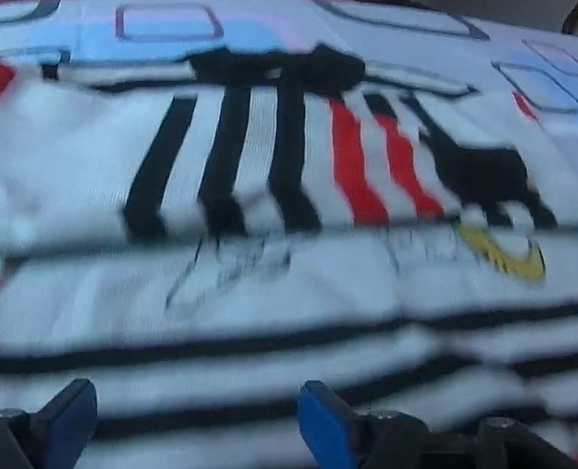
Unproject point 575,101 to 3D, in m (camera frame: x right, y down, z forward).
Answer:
(0.350, -0.160, 0.552)

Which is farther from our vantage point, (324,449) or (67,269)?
(67,269)

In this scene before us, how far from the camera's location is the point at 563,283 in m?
0.278

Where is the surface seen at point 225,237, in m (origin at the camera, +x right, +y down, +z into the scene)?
(-0.031, 0.001, 0.256)

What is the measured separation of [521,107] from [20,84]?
1.409 ft

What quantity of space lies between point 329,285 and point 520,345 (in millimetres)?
101

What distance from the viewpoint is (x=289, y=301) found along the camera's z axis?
23.3 centimetres

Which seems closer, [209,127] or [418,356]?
[418,356]

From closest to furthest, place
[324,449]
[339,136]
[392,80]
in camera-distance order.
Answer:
[324,449], [339,136], [392,80]

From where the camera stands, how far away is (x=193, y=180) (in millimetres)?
272

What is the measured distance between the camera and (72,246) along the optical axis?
0.758 feet

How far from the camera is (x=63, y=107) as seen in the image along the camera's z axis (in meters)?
0.315

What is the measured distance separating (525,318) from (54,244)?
237 millimetres

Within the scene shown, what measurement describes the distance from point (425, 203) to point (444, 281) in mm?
56

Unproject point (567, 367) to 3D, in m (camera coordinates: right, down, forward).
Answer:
(0.141, 0.062, 0.231)

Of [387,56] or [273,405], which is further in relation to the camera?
[387,56]

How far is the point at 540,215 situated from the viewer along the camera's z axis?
32.4 cm

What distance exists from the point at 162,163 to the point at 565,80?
575 mm

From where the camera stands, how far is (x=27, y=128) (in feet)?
0.941

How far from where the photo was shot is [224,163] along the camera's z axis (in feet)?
0.943

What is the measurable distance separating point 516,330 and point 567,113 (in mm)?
378

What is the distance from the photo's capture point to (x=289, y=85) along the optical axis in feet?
1.306

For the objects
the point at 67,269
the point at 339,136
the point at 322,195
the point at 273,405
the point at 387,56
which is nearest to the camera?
the point at 273,405
